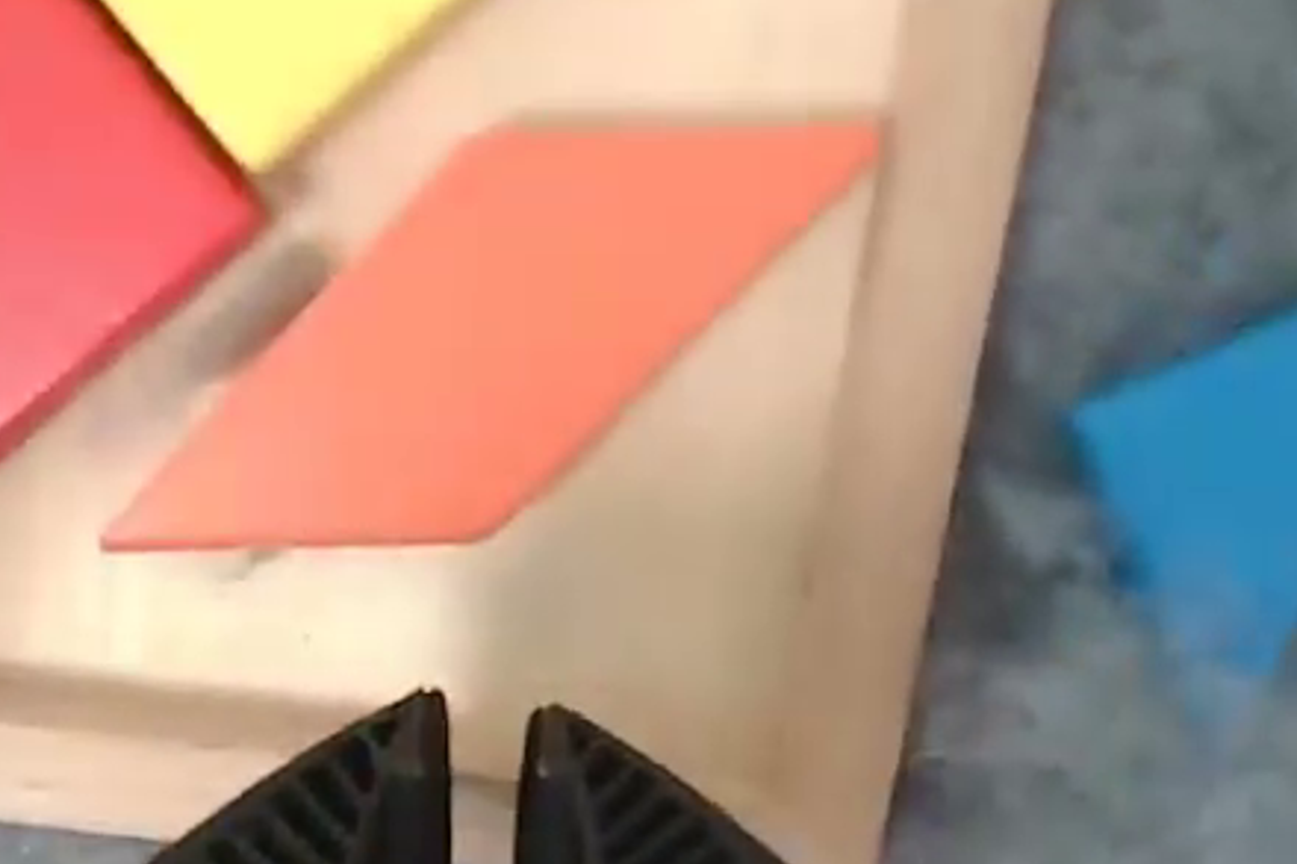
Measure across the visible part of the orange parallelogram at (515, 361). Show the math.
Actual span ~ 2.6 cm
Endpoints: (387, 230), (593, 441)
Span in pixels = sqrt((593 - 387)**2 + (441 - 230)**2) = 295 px
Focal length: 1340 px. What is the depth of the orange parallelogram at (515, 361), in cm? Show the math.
Depth = focal length * actual span / span in pixels = 1340 * 2.6 / 295 = 11.8 cm
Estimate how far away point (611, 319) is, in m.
0.116
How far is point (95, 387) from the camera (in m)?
0.124
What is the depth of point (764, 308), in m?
0.117
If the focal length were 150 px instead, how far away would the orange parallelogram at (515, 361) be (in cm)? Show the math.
Depth = focal length * actual span / span in pixels = 150 * 2.6 / 295 = 1.3 cm
